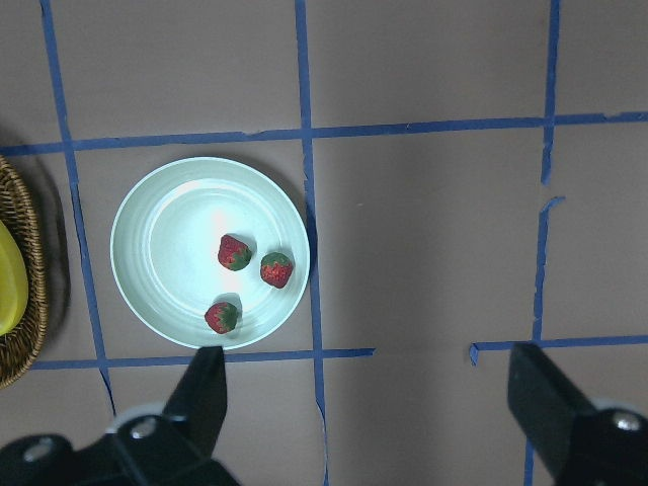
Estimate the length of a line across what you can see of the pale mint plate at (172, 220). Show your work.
True size ≈ 19.7 cm
Edges: (110, 253), (309, 253)
Size in pixels = 309 - 110 = 199 px
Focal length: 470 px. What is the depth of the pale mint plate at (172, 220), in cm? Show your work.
Distance from the camera = focal length * true size / size in pixels = 470 * 19.7 / 199 = 46.5 cm
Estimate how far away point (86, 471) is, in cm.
9.5
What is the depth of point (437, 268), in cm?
49.6
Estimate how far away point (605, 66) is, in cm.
45.4
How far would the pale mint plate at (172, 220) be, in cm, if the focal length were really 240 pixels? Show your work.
Distance from the camera = focal length * true size / size in pixels = 240 * 19.7 / 199 = 23.8 cm
